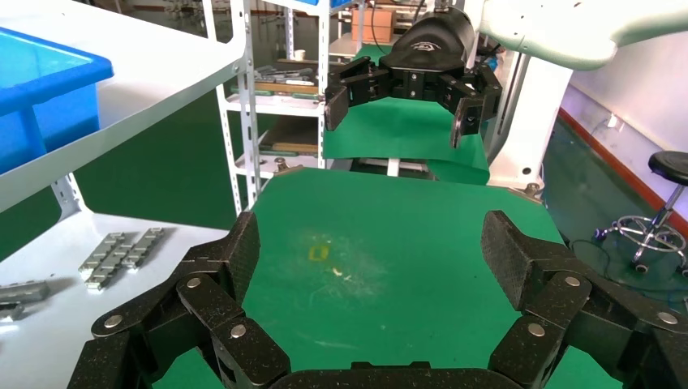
the surface at x=33, y=283 z-depth: 62 centimetres
the surface at x=649, y=271 z-depth: 205 centimetres
the surface at x=106, y=322 z-depth: 9 centimetres
the surface at x=222, y=99 z-depth: 151 centimetres
the surface at x=198, y=242 z-depth: 76 centimetres
the surface at x=634, y=151 z-depth: 292 centimetres
camera depth of the surface at x=617, y=98: 319 centimetres
